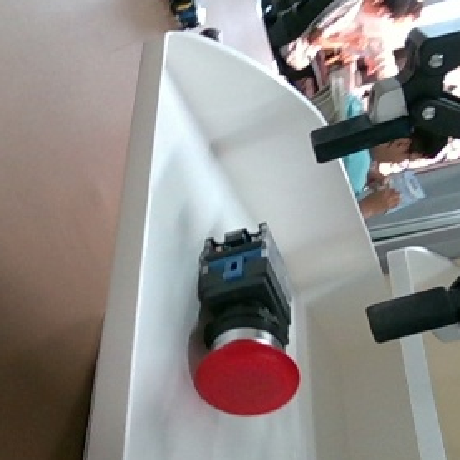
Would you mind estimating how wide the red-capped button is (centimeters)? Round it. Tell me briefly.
roughly 4 cm
